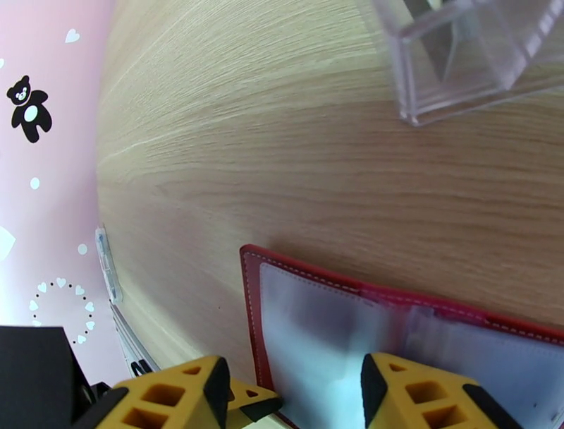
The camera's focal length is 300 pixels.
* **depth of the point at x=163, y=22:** 18.6 centimetres
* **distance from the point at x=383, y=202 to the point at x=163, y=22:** 23.2 centimetres
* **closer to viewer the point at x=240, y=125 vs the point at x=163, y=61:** the point at x=240, y=125
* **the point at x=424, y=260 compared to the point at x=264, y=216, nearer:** the point at x=424, y=260
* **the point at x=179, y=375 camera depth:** 7.2 centimetres
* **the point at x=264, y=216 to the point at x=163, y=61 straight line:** 16.0 centimetres
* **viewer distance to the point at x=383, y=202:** 8.9 centimetres
